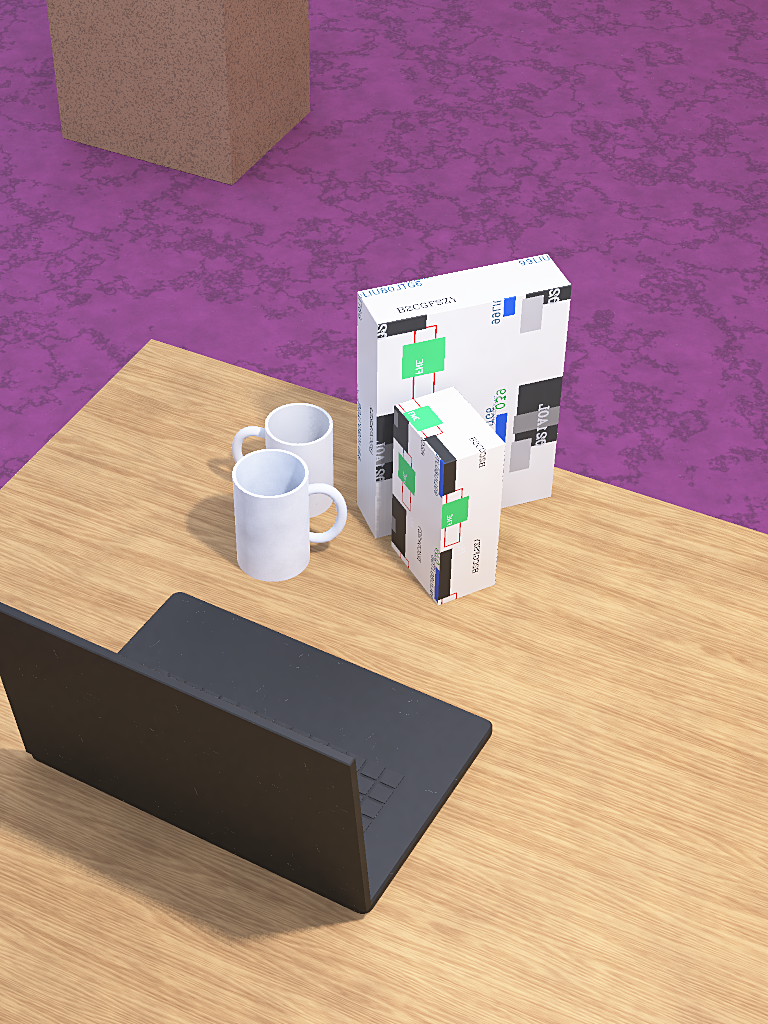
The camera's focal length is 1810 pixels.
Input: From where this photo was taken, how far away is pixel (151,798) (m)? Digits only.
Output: 1.53
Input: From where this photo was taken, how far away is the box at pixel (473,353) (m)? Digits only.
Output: 1.70
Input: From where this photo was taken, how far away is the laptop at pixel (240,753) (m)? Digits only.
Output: 1.38
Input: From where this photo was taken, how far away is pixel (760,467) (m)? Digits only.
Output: 3.29
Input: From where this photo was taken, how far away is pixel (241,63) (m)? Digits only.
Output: 3.85
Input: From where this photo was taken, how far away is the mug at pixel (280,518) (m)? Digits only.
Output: 1.72
